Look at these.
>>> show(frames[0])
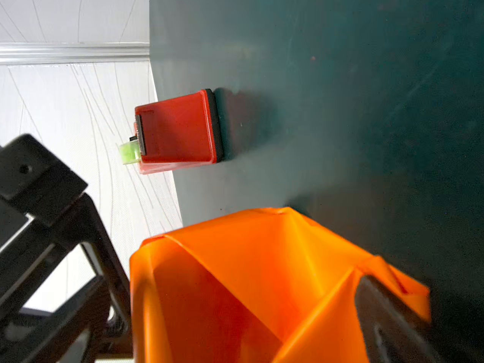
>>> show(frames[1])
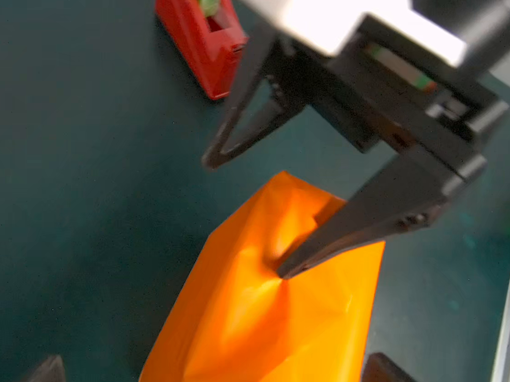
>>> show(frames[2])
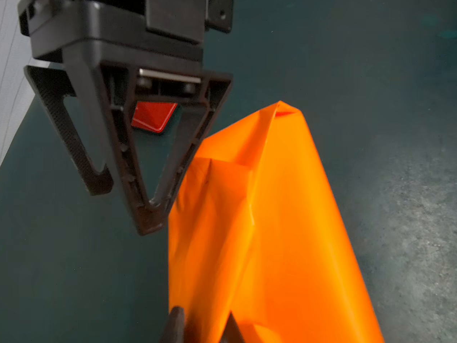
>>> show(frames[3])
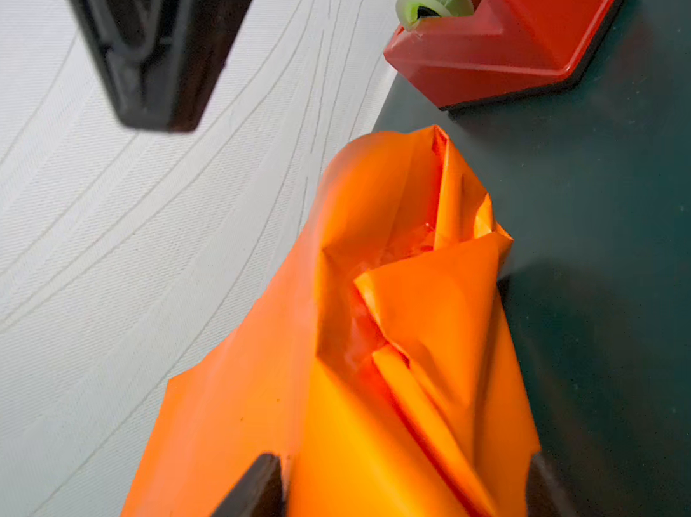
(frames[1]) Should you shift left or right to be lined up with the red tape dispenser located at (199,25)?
left
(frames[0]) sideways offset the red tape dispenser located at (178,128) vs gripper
left 4.5 cm
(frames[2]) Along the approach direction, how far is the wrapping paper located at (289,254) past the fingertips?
2.0 cm
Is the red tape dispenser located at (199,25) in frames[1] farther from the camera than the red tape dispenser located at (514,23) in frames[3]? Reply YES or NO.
YES
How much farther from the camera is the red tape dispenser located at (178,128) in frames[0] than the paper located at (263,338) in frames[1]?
7.0 cm
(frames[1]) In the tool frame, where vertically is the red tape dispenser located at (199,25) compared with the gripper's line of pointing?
up 9.8 cm
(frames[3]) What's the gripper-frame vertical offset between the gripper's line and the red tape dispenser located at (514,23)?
up 8.4 cm
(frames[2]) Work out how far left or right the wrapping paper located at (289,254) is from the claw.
right 3.9 cm
